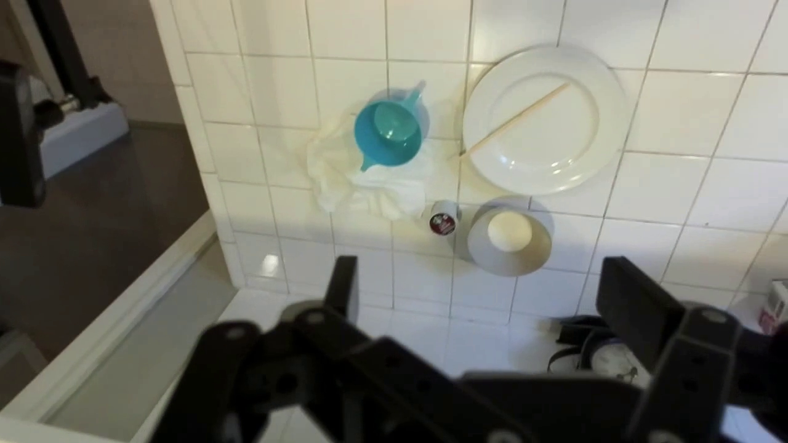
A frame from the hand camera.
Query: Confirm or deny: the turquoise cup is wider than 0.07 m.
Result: Yep.
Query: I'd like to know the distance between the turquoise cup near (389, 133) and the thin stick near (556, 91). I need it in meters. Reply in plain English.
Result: The distance separating the turquoise cup near (389, 133) and the thin stick near (556, 91) is roughly 0.240 m.
